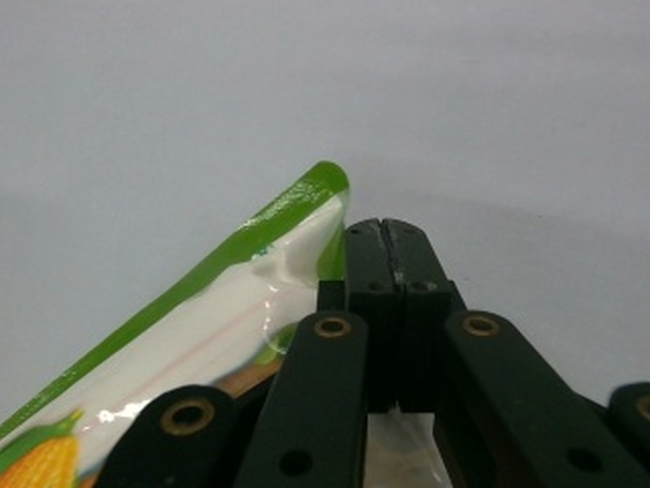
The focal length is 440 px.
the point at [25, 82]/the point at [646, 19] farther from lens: the point at [25, 82]
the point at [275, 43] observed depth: 186 millimeters
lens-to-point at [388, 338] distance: 82 millimeters
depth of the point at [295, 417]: 55 millimeters
